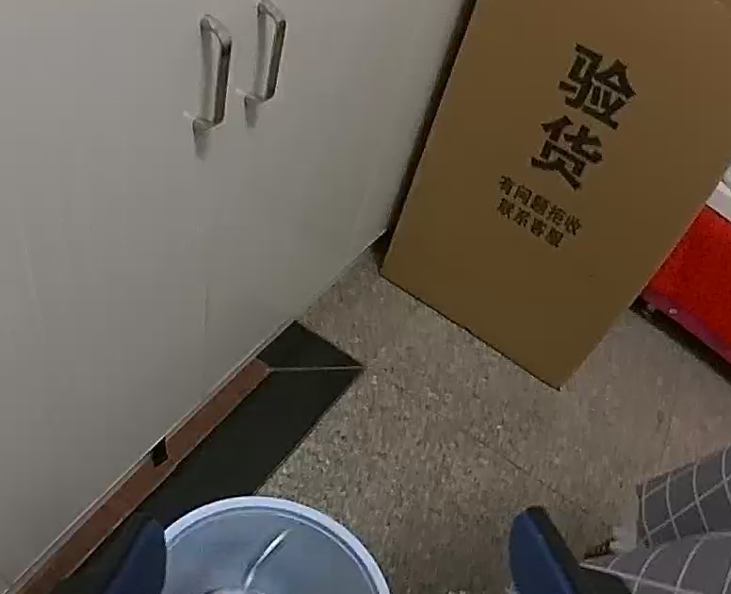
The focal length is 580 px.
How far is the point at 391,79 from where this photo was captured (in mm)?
764

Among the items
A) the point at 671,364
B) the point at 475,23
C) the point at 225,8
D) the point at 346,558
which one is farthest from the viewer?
the point at 671,364

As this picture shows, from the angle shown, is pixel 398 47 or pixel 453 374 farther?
pixel 453 374

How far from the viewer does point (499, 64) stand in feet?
2.723

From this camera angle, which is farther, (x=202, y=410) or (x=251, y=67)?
(x=202, y=410)

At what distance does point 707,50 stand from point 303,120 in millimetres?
558

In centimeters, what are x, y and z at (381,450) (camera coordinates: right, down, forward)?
(2.8, 24.7, 91.5)

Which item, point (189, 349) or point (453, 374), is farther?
point (453, 374)

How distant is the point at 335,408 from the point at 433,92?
55.7 cm

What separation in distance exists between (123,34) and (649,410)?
1190mm

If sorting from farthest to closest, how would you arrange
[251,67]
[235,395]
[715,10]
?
[235,395] > [715,10] > [251,67]

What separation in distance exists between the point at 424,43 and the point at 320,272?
407mm

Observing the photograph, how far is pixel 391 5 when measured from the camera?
0.641m

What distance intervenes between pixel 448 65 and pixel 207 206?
559mm

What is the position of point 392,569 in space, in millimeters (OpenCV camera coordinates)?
(43, 394, 776)

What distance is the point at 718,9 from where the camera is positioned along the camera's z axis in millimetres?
603

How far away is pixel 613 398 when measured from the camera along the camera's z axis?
113.4 centimetres

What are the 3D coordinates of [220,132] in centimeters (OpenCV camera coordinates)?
(-13.0, -15.4, 50.8)

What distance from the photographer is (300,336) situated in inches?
40.84

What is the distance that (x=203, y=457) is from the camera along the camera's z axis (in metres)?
0.831

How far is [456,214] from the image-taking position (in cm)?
102.2

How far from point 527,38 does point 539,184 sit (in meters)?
0.241

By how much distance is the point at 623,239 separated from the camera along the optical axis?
2.892 ft
